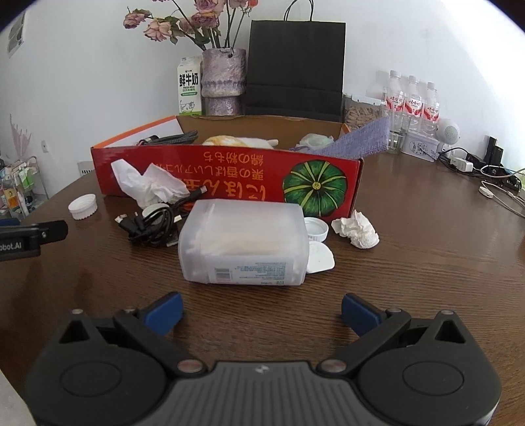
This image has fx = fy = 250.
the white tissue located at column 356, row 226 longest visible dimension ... 3.8 cm
